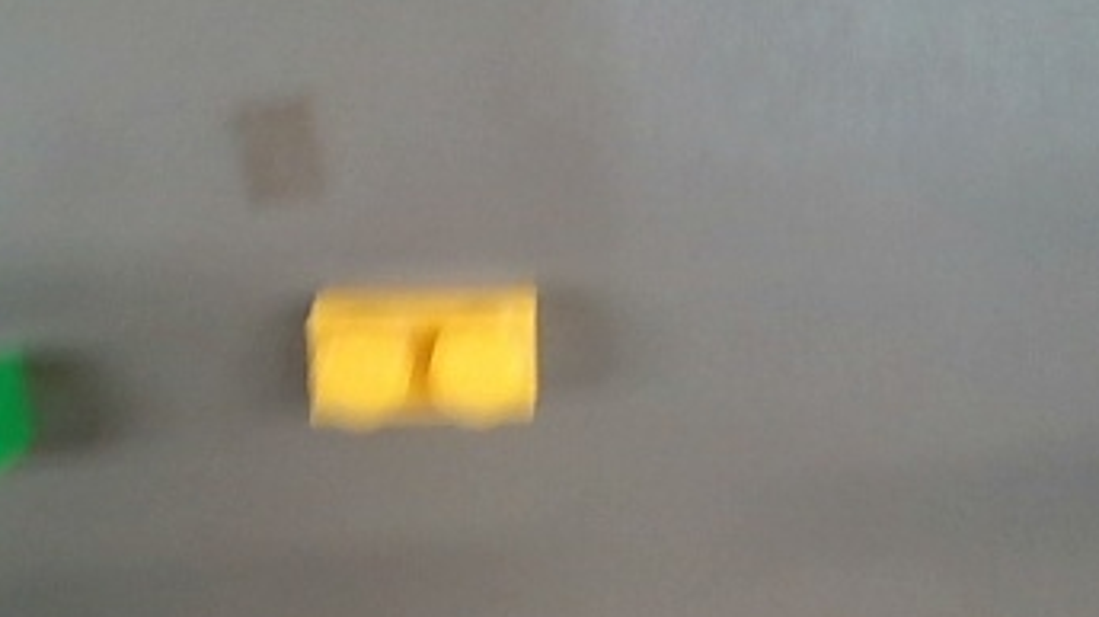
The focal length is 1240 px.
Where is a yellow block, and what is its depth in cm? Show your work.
Pixel: (397, 356)
Edges: (311, 359), (535, 359)
Size in pixels = 535 - 311 = 224 px
True size ≈ 6.1 cm
Depth = focal length * true size / size in pixels = 1240 * 6.1 / 224 = 33.8 cm
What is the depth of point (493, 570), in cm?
39.2
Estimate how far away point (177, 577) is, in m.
0.389
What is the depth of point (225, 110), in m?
0.359
